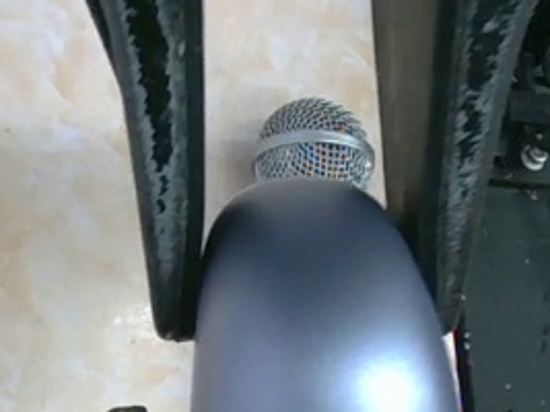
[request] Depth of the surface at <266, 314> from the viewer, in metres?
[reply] 0.088 metres
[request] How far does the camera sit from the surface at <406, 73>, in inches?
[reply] 4.1 inches
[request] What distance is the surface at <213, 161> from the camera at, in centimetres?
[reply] 39.6 centimetres
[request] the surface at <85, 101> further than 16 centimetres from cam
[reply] yes
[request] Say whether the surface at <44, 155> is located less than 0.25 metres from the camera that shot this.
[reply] no
